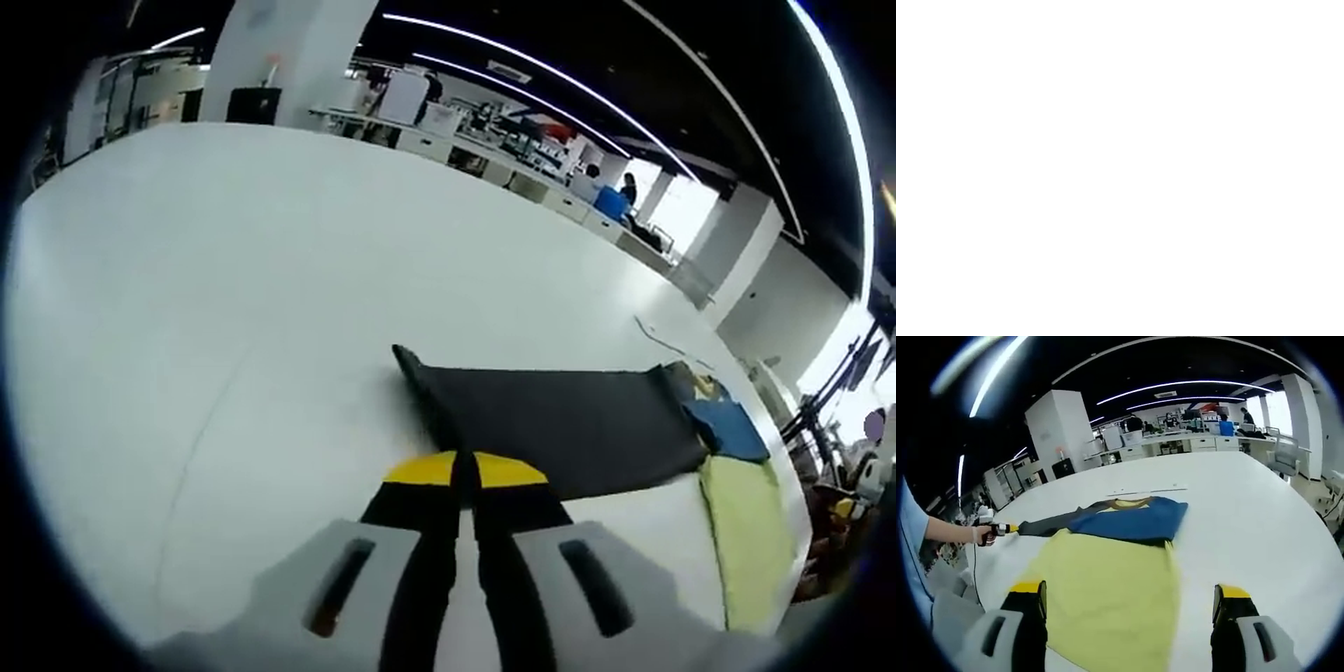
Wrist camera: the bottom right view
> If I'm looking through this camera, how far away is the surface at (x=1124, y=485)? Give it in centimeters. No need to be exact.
about 61 centimeters
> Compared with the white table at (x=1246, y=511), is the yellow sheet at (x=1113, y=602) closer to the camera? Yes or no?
yes
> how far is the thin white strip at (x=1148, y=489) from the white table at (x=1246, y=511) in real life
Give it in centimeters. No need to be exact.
about 33 centimeters
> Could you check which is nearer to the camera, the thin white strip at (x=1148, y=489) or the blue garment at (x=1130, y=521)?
the blue garment
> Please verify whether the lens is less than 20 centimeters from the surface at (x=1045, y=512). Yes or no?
no
